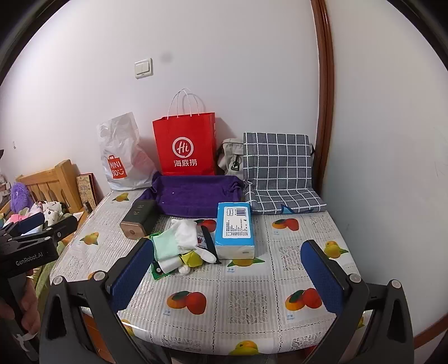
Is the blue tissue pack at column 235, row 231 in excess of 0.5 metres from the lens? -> no
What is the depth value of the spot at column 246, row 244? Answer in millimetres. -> 367 millimetres
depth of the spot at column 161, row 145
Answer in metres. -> 0.637 metres
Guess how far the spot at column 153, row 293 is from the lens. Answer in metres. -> 0.305 metres
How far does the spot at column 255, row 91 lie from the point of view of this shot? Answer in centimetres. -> 63.3 centimetres
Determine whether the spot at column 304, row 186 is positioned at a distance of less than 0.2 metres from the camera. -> no
